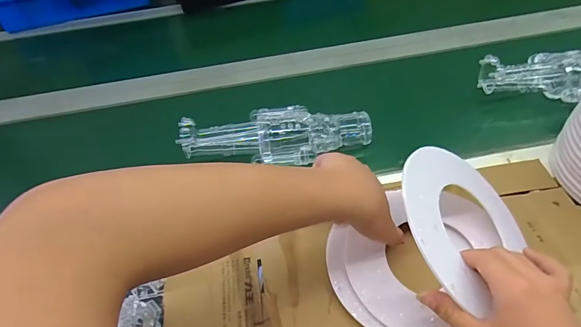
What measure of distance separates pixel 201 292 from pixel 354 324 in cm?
18.6

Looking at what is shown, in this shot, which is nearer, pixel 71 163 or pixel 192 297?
pixel 192 297

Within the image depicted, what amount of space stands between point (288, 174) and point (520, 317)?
0.215 metres

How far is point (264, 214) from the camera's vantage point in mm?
266

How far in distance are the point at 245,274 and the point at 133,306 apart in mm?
132

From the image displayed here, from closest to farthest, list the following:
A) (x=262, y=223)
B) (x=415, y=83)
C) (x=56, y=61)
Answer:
(x=262, y=223)
(x=415, y=83)
(x=56, y=61)

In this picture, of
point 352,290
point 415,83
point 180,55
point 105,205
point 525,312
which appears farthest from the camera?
point 180,55

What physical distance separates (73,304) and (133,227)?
0.048 meters

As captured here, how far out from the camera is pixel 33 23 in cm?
99.4

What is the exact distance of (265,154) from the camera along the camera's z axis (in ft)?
1.862

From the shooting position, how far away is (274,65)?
2.728ft

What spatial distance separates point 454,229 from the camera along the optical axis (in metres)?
0.459

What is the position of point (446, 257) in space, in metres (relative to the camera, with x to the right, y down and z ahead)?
(0.141, 0.085, 0.341)

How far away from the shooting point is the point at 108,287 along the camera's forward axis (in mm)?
189

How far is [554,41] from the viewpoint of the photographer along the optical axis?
67.1 centimetres

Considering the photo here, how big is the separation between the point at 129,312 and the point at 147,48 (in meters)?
0.968

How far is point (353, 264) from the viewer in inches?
17.28

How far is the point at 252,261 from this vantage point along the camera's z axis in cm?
48.4

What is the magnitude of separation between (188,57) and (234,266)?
946 mm

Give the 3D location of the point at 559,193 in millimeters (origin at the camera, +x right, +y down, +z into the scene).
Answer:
(365, 41, 513)

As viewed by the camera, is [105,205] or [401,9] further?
[401,9]

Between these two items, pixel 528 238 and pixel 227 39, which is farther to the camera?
pixel 227 39

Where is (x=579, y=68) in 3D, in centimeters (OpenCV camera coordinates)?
(46.8, -15.3, 61.0)
